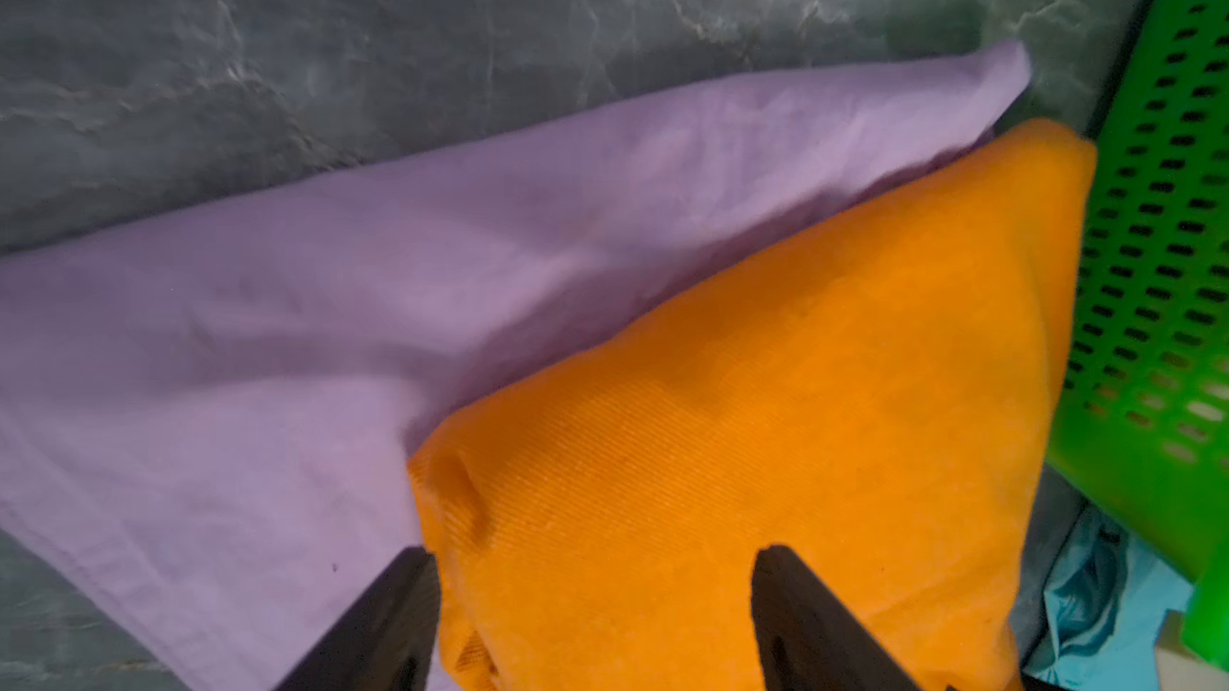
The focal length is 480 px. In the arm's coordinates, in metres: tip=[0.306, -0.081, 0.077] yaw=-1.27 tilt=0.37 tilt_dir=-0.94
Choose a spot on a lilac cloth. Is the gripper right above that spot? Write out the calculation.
Lilac cloth: pixel (179, 387)
Spot straight below the gripper: (552, 494)
Offset right in the picture ≈ -0.078 m
Offset up in the picture ≈ 0.025 m
Picture right, in the arm's axes = (cos(yaw), sin(yaw)) = (cos(-1.27), sin(-1.27)) = (0.296, -0.955)
Picture up, in the arm's axes = (-sin(yaw), cos(yaw)) = (0.955, 0.296)
Move = offset right × picture right + offset up × picture up = -0.078 × (0.296, -0.955) + 0.025 × (0.955, 0.296) = (0.001, 0.082) m
Target = tip + move = (0.306, -0.081) + (0.001, 0.082) = (0.307, 0.001) m
Length of the move = √(0.001² + 0.082²) = 0.082 m
Lined up (within 0.02 m)? 0.082 ≥ 0.02, so no
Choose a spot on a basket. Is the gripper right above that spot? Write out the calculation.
Basket: pixel (1132, 450)
Spot straight below the gripper: (552, 494)
Offset right in the picture ≈ 0.214 m
Offset up in the picture ≈ -0.030 m, ignoring height (the point only appears above the landing spot because of the viewpoint)
Picture right, in the arm's axes = (cos(yaw), sin(yaw)) = (cos(-1.27), sin(-1.27)) = (0.296, -0.955)
Picture up, in the arm's axes = (-sin(yaw), cos(yaw)) = (0.955, 0.296)
Move = offset right × picture right + offset up × picture up = 0.214 × (0.296, -0.955) + (-0.030) × (0.955, 0.296) = (0.035, -0.213) m
Target = tip + move = (0.306, -0.081) + (0.035, -0.213) = (0.341, -0.294) m
Length of the move = √(0.035² + (-0.213)²) = 0.216 m
Lined up (within 0.02 m)? 0.216 ≥ 0.02, so no
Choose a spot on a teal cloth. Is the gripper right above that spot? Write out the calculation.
Teal cloth: pixel (1112, 589)
Spot straight below the gripper: (552, 494)
Offset right in the picture ≈ 0.373 m
Offset up in the picture ≈ -0.192 m
Picture right, in the arm's axes = (cos(yaw), sin(yaw)) = (cos(-1.27), sin(-1.27)) = (0.296, -0.955)
Picture up, in the arm's axes = (-sin(yaw), cos(yaw)) = (0.955, 0.296)
Move = offset right × picture right + offset up × picture up = 0.373 × (0.296, -0.955) + (-0.192) × (0.955, 0.296) = (-0.073, -0.413) m
Target = tip + move = (0.306, -0.081) + (-0.073, -0.413) = (0.233, -0.494) m
Length of the move = √((-0.073)² + (-0.413)²) = 0.419 m
Lined up (within 0.02 m)? 0.419 ≥ 0.02, so no
